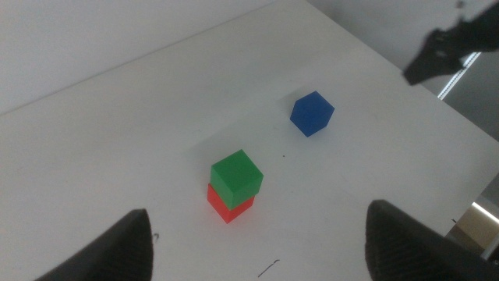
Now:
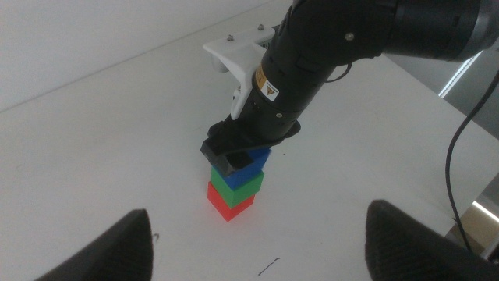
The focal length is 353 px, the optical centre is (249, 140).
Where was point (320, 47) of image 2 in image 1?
moved
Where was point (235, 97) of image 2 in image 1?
moved
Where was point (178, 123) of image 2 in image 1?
[178, 125]
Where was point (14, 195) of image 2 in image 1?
[14, 197]
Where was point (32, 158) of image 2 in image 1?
[32, 159]
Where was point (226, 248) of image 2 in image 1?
[226, 250]
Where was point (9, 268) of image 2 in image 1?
[9, 269]
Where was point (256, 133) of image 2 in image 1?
moved
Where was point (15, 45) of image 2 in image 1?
[15, 47]
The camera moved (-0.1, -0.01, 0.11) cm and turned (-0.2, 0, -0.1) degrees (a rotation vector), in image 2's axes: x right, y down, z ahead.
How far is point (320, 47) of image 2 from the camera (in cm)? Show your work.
In image 1: it moved, so can't triangulate
Depth ≈ 24.4 cm
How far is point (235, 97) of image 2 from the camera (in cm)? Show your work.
In image 1: it moved, so can't triangulate
Depth ≈ 33.6 cm
